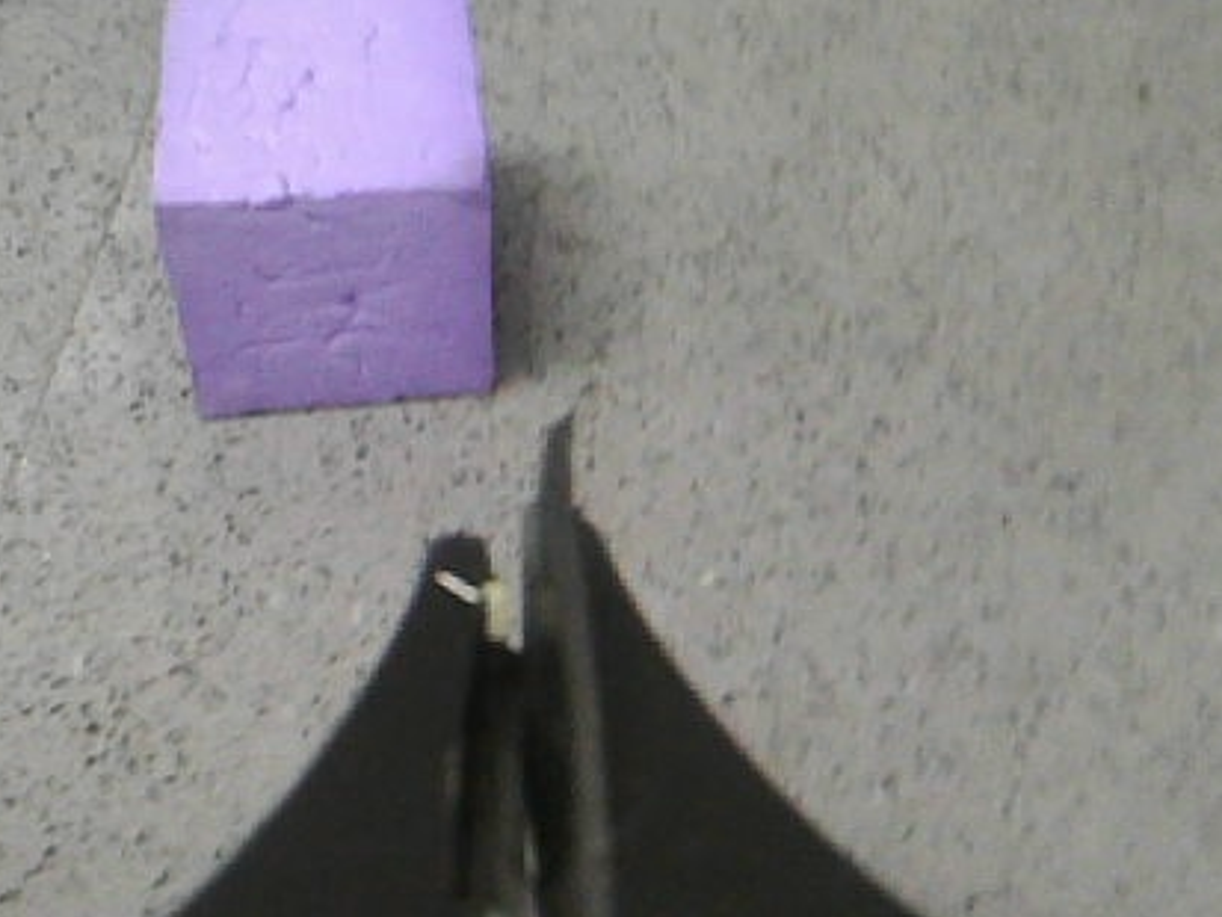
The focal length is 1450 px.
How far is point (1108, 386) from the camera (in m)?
0.292
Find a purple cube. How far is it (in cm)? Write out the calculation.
Position in the image: (318, 176)
Edges: (155, 204), (489, 191)
Span in the image = sqrt((489 - 155)^2 + (204 - 191)^2) = 334 px
True span ≈ 5.7 cm
Distance = focal length * true span / span in the image = 1450 * 5.7 / 334 = 24.7 cm
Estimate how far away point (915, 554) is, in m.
0.266
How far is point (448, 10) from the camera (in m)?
0.284
